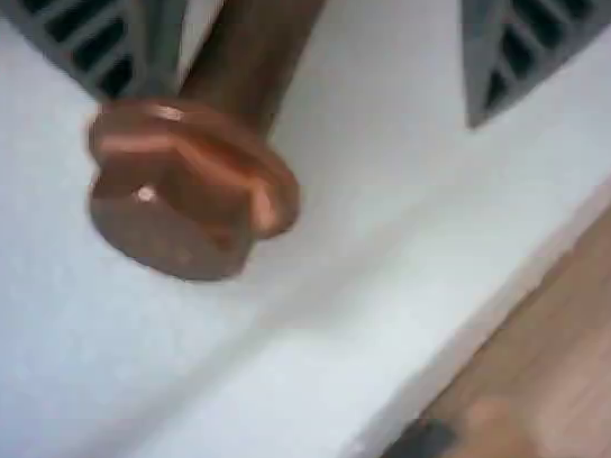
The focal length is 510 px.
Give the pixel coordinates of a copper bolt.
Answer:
(192, 189)

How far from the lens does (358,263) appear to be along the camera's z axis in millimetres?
152

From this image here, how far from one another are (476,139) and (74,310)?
0.437ft

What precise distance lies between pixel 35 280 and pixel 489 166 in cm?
14.1

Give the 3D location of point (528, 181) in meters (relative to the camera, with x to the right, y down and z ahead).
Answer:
(0.061, -0.013, 0.141)

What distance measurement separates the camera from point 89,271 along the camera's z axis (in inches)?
6.21

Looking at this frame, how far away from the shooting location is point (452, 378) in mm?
165

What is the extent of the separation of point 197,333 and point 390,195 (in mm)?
76

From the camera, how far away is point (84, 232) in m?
0.15

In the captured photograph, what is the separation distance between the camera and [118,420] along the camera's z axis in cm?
17.8

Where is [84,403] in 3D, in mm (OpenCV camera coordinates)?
(-77, 61, 176)

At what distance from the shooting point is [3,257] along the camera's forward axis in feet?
0.52

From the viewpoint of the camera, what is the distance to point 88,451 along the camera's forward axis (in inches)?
7.21

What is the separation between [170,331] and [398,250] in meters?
0.08

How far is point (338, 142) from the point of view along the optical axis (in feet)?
0.46
